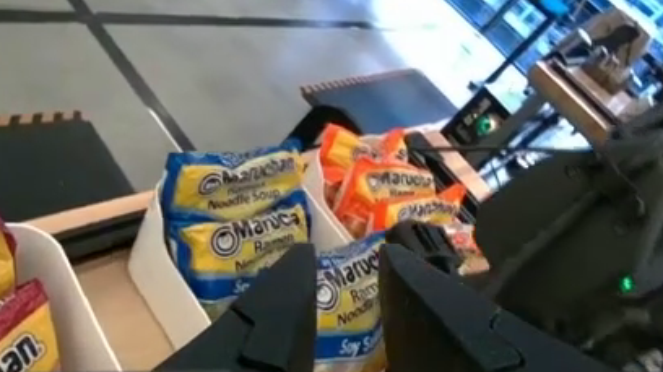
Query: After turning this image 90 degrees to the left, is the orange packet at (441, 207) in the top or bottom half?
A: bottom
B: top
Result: B
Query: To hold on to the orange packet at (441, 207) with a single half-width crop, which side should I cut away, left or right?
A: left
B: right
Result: A
